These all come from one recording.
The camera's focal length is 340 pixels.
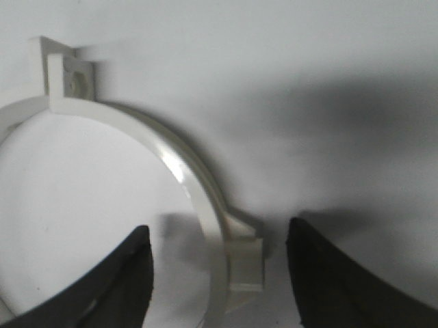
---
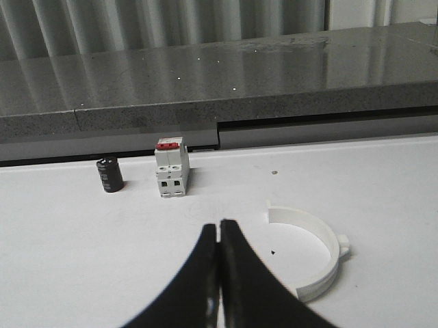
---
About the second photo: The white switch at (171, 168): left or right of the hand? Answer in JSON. {"value": "left"}
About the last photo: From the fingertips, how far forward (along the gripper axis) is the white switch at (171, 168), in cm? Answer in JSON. {"value_cm": 33}
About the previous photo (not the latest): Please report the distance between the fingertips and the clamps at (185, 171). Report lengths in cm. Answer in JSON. {"value_cm": 3}
